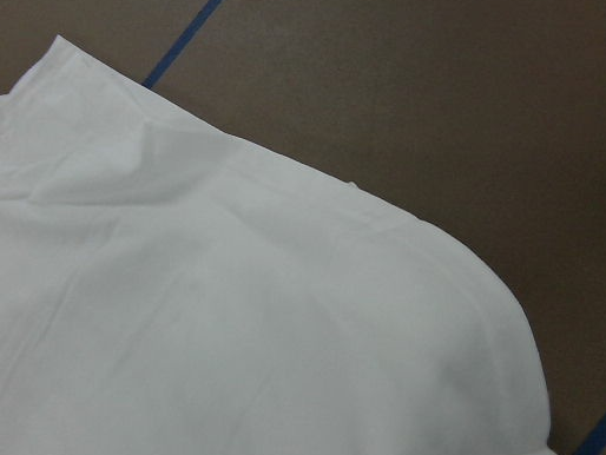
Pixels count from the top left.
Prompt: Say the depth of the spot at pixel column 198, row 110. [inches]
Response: Somewhere near 16.4 inches.

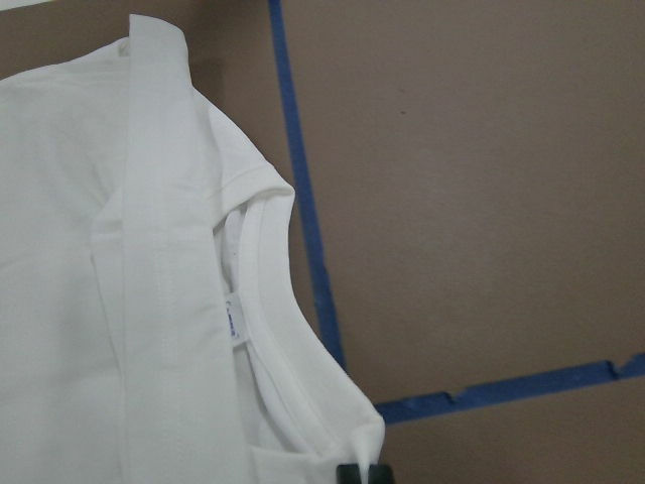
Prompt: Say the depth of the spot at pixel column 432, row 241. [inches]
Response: Somewhere near 10.2 inches.

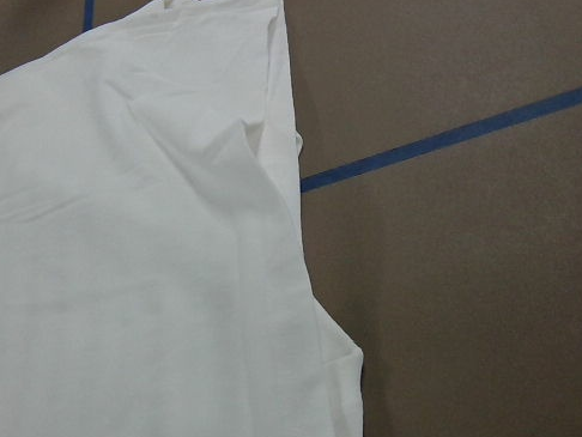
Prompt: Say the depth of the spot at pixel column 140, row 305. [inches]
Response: Somewhere near 12.8 inches.

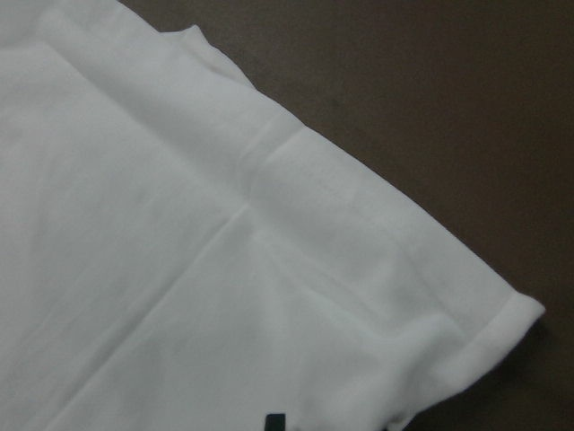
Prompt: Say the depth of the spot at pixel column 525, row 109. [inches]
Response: Somewhere near 7.2 inches.

